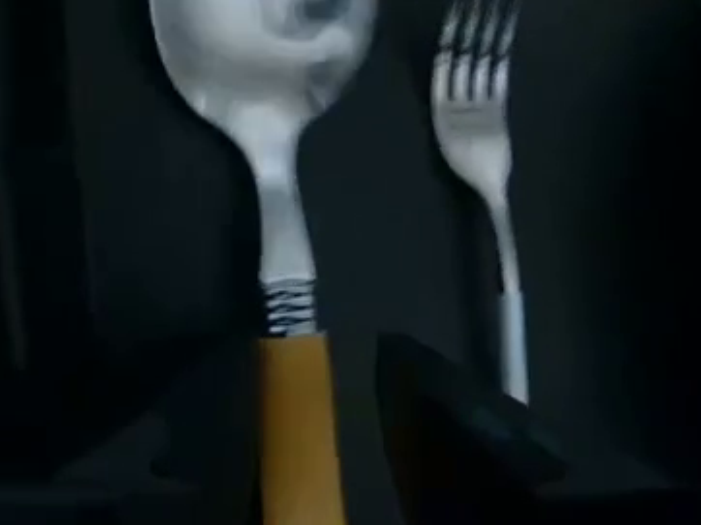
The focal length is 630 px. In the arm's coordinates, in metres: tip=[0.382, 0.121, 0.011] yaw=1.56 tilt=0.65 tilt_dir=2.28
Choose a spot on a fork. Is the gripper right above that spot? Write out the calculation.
Fork: pixel (479, 74)
Going straight down, the gripper lands at: (326, 362)
Gap right in the picture ≈ 0.045 m
Gap up in the picture ≈ 0.060 m
Picture right, in the arm's axes = (cos(yaw), sin(yaw)) = (cos(1.56), sin(1.56)) = (0.011, 1.000)
Picture up, in the arm's axes = (-sin(yaw), cos(yaw)) = (-1.000, 0.011)
Move = gap right · picture right + gap up · picture up = 0.045 · (0.011, 1.000) + 0.060 · (-1.000, 0.011) = (-0.060, 0.046) m
New position = tip + move = (0.382, 0.121) + (-0.060, 0.046) = (0.322, 0.167) m
Distance to move = √((-0.060)² + 0.046²) = 0.076 m
Lined up (within 0.02 m)? 0.076 ≥ 0.02, so no
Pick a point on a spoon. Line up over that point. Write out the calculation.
Spoon: pixel (268, 16)
Going straight down, the gripper lands at: (326, 362)
Gap right in the picture ≈ -0.009 m
Gap up in the picture ≈ 0.062 m
Picture right, in the arm's axes = (cos(yaw), sin(yaw)) = (cos(1.56), sin(1.56)) = (0.011, 1.000)
Picture up, in the arm's axes = (-sin(yaw), cos(yaw)) = (-1.000, 0.011)
Move = gap right · picture right + gap up · picture up = -0.009 · (0.011, 1.000) + 0.062 · (-1.000, 0.011) = (-0.062, -0.008) m
New position = tip + move = (0.382, 0.121) + (-0.062, -0.008) = (0.320, 0.113) m
Distance to move = √((-0.062)² + (-0.008)²) = 0.063 m
Lined up before moving (within 0.02 m)? 0.063 ≥ 0.02, so no
